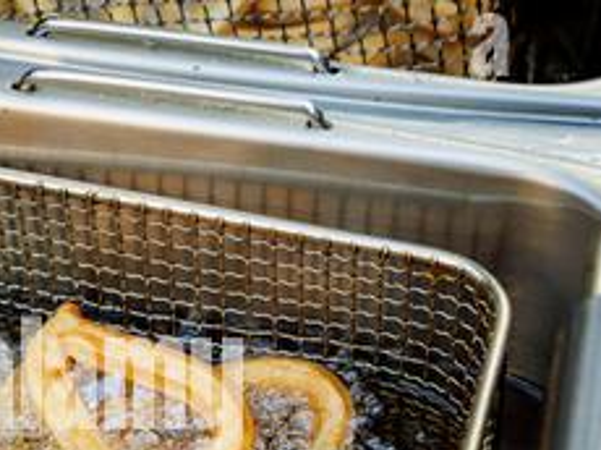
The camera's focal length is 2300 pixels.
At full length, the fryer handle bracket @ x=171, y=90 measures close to 95 mm.
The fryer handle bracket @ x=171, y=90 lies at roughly 703 mm from the camera.
